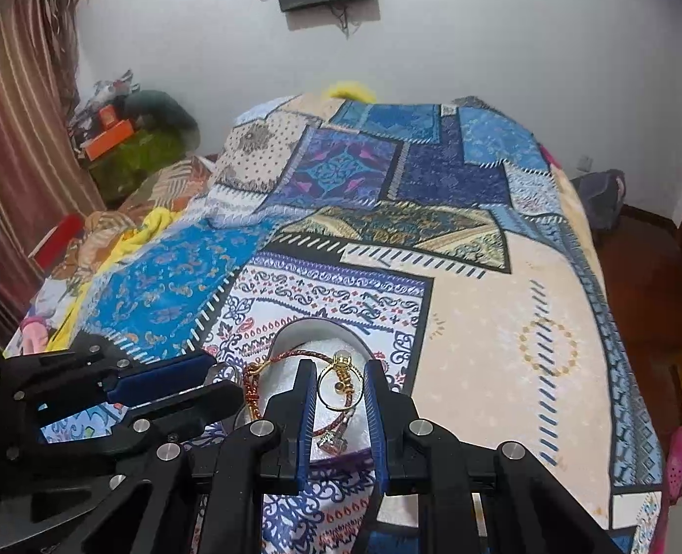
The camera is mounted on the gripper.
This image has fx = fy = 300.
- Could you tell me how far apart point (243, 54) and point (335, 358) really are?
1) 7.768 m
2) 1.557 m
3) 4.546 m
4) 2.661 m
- 2)
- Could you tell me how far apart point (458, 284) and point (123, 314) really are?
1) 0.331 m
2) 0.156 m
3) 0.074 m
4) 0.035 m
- 1)
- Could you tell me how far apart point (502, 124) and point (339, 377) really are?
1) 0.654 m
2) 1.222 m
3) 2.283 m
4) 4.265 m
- 1)
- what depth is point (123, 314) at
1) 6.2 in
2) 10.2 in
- 2)
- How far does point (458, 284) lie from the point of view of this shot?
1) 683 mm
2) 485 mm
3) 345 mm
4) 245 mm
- 4)
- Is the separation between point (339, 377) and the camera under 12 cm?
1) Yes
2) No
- 2)
